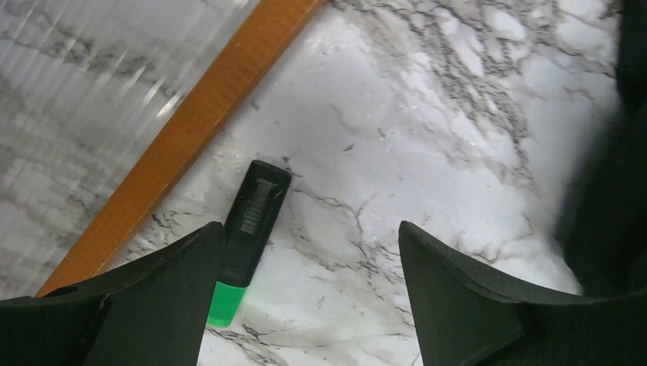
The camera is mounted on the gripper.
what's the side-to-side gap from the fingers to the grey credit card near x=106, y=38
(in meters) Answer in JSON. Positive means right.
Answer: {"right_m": null}
